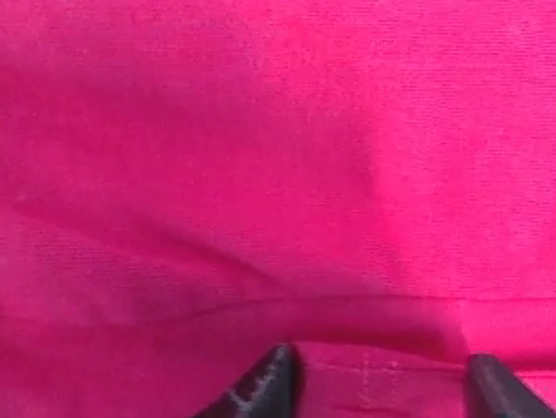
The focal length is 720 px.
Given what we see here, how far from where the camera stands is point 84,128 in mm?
139

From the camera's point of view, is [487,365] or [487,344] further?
[487,344]

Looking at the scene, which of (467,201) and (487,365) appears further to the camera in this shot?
(467,201)

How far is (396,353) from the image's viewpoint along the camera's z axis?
0.490 ft

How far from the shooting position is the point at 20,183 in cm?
13.9

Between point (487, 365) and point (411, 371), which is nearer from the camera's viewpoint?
point (487, 365)

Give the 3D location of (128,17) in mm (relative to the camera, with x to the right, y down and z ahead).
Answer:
(-26, -34, 136)

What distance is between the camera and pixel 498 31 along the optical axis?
154 mm

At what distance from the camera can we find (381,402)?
14.8 centimetres

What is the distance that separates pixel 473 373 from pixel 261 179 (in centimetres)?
5.5

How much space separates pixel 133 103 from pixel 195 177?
17 millimetres

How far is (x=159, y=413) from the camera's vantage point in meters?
0.142

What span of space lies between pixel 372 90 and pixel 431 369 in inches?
2.36

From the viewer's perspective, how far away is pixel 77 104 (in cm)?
13.9

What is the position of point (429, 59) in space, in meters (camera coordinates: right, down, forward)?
(0.032, -0.031, 0.150)

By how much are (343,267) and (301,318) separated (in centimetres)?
1.4

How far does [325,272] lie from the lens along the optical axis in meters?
0.147

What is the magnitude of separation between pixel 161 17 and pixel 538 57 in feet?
0.264

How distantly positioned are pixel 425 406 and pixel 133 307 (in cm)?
6.4

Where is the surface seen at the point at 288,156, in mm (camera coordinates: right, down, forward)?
(3, -10, 145)

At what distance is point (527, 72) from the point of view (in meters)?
0.155
